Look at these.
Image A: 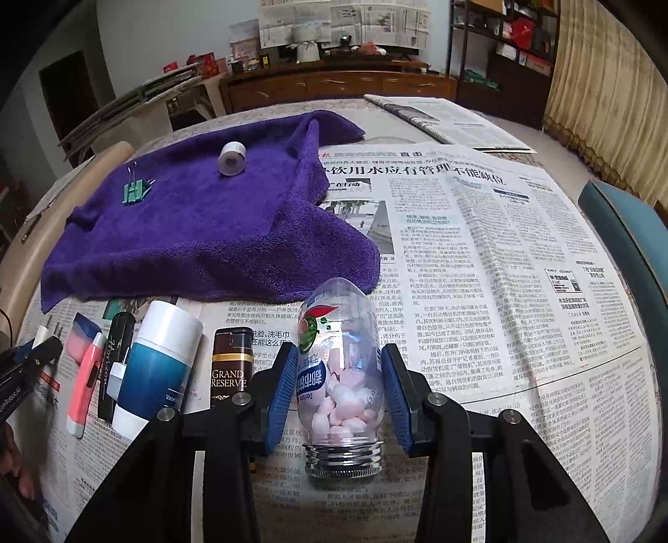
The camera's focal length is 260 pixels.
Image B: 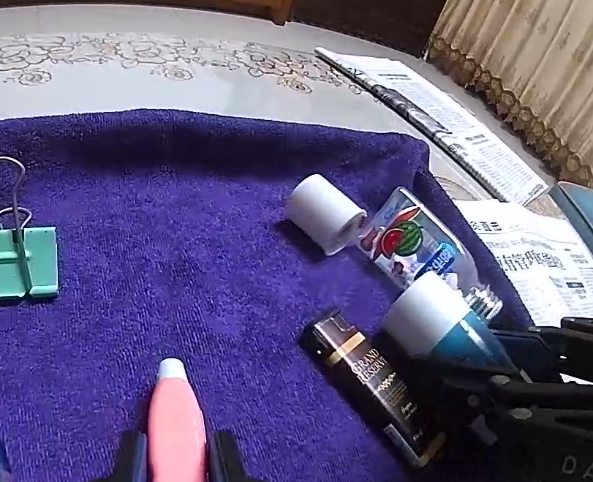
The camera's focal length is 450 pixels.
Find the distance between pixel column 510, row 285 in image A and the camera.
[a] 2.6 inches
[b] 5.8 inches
b
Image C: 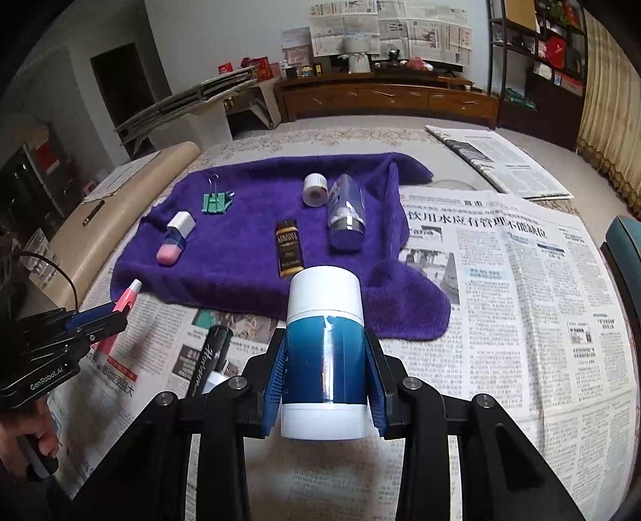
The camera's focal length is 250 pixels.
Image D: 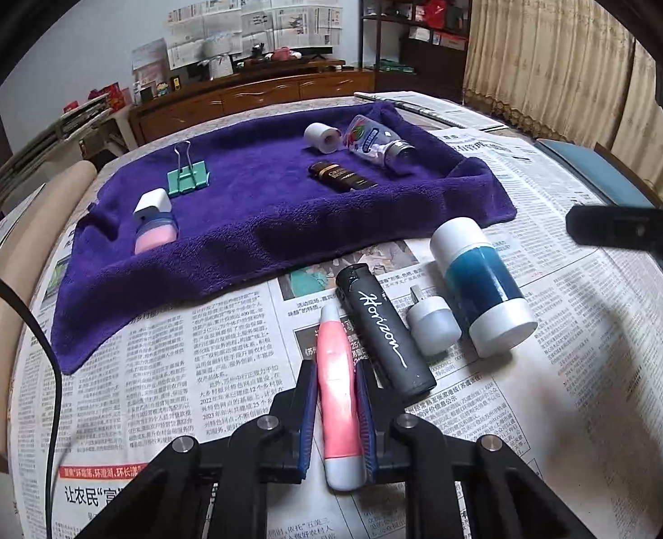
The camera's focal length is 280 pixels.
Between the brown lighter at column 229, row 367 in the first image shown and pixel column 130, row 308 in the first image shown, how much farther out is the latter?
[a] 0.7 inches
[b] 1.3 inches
b
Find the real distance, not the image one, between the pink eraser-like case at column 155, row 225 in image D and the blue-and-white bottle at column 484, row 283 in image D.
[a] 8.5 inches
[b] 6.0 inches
a
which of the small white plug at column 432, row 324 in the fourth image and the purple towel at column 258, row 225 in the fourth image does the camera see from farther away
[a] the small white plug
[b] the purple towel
b
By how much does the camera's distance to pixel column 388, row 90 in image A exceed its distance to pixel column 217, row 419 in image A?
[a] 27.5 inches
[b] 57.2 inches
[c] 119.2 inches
b
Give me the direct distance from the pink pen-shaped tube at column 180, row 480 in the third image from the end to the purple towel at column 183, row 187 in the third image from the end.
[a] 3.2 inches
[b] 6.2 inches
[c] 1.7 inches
b
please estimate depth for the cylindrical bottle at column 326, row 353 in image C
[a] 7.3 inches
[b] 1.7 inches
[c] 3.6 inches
c
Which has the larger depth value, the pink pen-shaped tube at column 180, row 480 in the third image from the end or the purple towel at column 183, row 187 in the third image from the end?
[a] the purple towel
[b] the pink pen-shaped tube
a
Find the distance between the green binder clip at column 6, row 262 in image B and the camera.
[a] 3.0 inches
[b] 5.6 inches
b
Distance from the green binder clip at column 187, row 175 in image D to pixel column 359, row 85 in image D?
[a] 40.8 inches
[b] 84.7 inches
b
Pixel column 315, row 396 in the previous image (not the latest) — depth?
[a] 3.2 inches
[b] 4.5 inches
a
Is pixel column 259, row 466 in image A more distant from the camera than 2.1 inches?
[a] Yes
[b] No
a
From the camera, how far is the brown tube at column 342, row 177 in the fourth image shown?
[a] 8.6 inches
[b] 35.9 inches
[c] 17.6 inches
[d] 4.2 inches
a
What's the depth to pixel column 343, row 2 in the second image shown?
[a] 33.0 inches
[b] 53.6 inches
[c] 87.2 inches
c
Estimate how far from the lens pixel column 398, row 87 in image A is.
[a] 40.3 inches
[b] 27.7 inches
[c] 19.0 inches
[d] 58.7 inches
d
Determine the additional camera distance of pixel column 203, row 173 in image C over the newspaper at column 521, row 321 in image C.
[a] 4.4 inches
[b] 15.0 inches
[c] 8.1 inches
c
